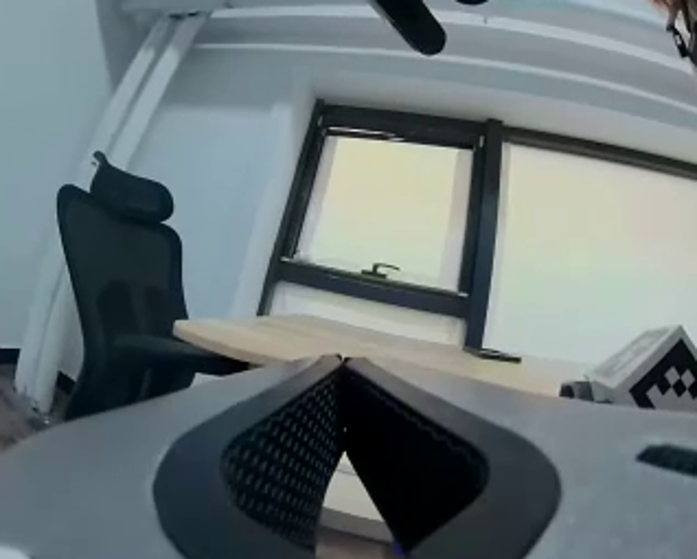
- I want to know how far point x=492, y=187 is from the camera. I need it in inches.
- 54.8 inches
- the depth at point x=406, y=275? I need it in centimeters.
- 151.5 centimeters
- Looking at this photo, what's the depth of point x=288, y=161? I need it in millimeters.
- 1409 millimeters
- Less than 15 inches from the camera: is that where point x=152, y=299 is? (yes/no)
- no
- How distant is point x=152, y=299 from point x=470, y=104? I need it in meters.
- 1.500 meters
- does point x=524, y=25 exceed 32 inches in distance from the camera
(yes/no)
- yes
